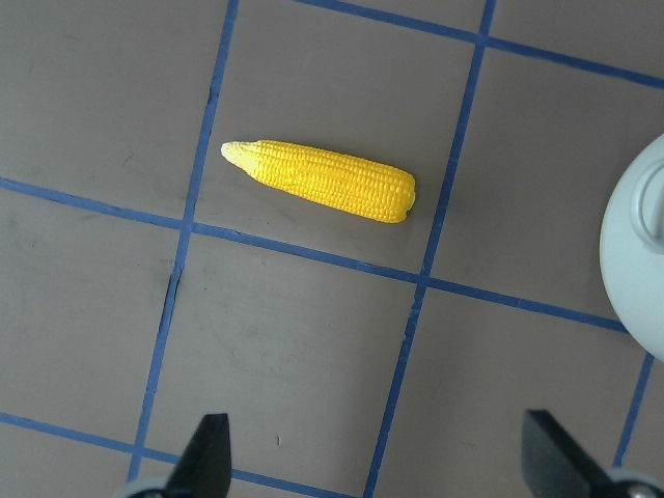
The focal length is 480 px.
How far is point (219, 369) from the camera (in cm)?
48.5
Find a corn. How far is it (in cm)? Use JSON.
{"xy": [356, 186], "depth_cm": 42.5}
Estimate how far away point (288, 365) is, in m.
0.48
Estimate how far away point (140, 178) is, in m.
0.47
